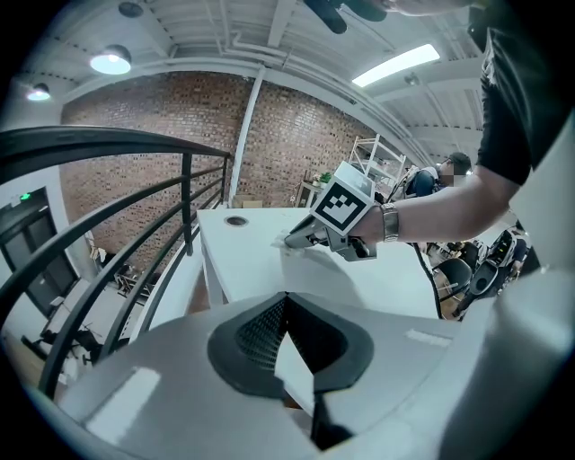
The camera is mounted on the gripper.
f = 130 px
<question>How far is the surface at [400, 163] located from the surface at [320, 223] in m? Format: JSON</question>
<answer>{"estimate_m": 3.80}</answer>
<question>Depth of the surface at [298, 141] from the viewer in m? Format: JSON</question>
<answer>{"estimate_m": 2.23}</answer>
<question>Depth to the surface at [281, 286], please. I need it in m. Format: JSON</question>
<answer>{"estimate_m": 0.20}</answer>
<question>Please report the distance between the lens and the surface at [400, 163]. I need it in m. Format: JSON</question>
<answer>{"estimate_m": 2.50}</answer>
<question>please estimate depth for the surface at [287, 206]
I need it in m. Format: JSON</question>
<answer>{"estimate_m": 2.74}</answer>
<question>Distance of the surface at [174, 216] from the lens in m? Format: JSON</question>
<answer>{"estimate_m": 2.20}</answer>
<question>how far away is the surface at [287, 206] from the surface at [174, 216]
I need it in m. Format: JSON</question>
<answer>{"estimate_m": 2.27}</answer>
